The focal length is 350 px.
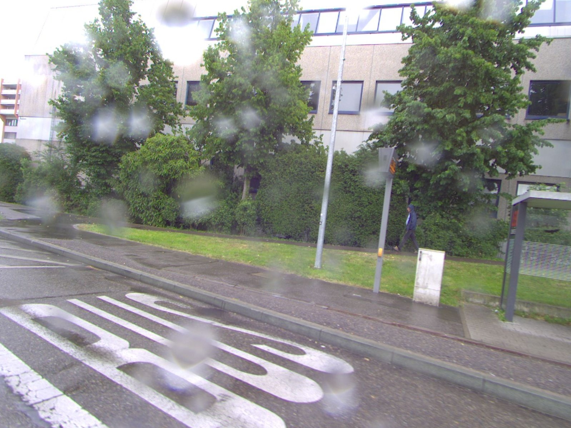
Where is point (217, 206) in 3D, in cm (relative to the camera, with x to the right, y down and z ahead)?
(-324, -35, 1687)

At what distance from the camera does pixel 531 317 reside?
7.64 m

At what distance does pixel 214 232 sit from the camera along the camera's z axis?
664 inches

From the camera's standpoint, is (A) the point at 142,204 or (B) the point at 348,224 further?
(A) the point at 142,204

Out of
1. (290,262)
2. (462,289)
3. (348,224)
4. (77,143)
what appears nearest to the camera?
(462,289)

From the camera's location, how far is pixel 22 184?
25080 millimetres

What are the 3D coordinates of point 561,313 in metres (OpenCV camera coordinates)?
(6.05, 2.11, 7.64)

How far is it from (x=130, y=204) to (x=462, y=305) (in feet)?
54.2

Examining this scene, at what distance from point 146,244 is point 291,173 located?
266 inches

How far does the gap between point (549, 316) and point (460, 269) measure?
2666 millimetres

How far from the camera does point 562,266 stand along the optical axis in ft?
24.4

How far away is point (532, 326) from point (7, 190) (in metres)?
30.2

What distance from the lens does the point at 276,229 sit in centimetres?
1574

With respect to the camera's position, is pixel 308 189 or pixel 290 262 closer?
pixel 290 262

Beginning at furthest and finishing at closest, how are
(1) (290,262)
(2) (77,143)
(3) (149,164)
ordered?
(2) (77,143)
(3) (149,164)
(1) (290,262)

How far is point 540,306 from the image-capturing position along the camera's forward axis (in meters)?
7.84

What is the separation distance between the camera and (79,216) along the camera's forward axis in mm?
19301

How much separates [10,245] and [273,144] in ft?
34.2

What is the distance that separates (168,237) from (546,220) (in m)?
13.9

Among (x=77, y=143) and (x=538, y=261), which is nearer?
(x=538, y=261)

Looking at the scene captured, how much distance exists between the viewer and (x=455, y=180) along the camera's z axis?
13.1 m

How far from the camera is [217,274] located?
8.23 meters

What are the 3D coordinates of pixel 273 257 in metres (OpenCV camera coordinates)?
(-0.36, 1.33, 11.18)
